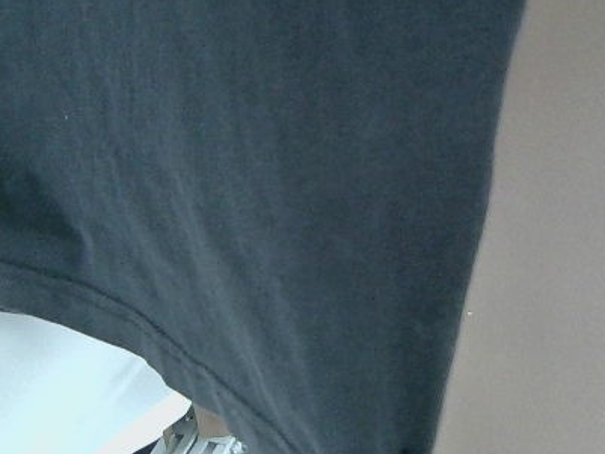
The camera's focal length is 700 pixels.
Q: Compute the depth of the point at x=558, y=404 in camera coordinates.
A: Roughly 40.8 centimetres
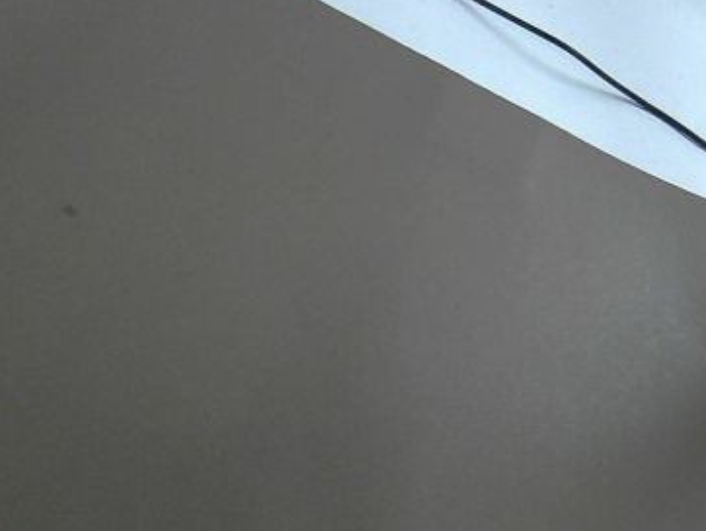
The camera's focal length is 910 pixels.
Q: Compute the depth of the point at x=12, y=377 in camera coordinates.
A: Roughly 23.1 centimetres
